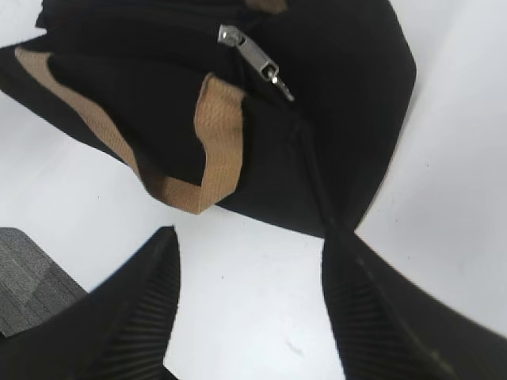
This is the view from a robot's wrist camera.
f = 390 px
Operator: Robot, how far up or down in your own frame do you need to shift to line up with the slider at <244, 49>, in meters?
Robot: Moving 0.051 meters up aligns it.
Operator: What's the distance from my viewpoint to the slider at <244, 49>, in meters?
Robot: I'd estimate 0.189 meters.
